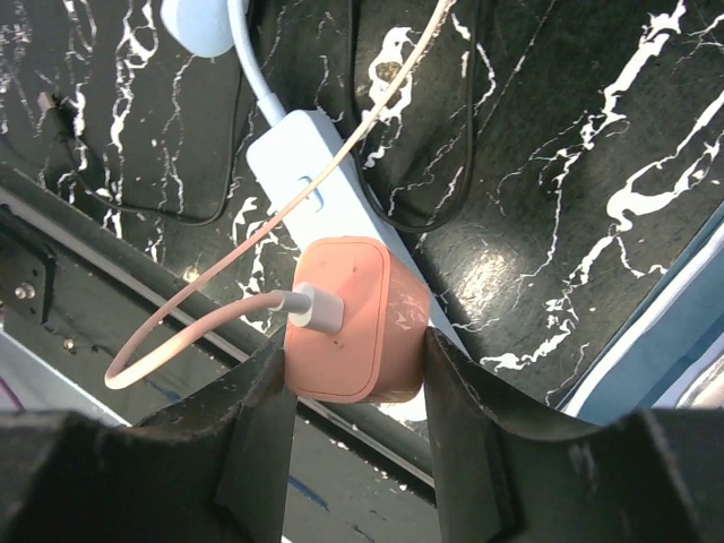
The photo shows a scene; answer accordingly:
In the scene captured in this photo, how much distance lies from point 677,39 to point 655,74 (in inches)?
0.53

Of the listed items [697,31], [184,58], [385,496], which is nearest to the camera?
[697,31]

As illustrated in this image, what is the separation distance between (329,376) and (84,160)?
295 millimetres

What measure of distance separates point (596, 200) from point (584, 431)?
7.51 inches

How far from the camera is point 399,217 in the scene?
0.787ft

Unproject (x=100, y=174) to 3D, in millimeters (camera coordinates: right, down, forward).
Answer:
(-187, -71, 307)

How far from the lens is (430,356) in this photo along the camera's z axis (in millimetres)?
123

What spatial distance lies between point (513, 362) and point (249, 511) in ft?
0.627

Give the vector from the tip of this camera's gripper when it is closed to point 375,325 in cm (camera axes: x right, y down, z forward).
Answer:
(0.4, -0.8, -4.1)

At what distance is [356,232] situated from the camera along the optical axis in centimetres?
22.2

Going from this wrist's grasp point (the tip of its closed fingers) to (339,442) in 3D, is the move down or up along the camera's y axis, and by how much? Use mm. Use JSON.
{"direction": "down", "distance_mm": 97}

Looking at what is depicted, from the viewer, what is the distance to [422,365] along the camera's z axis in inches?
5.23

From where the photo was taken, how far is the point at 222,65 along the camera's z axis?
0.812 ft

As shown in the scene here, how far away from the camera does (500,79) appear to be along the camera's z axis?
7.93 inches

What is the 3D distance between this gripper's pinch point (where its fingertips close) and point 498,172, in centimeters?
11.6

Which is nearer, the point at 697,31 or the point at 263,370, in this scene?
the point at 263,370

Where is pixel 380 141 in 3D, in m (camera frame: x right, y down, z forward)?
(0.007, -0.070, 0.230)

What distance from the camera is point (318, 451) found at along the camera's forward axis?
1.039 ft

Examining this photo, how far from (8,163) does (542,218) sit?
386 millimetres

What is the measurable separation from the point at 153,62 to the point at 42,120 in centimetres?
11.3

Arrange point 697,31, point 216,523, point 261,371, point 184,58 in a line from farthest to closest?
point 184,58 → point 697,31 → point 261,371 → point 216,523

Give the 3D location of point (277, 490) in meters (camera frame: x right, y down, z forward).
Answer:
(-0.022, 0.052, 0.108)

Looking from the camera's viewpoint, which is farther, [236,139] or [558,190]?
[236,139]

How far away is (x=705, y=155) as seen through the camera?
0.183 meters

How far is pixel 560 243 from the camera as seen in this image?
0.215 m

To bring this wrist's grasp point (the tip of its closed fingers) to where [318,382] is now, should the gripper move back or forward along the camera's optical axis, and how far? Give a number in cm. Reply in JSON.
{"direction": "back", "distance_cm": 4.0}
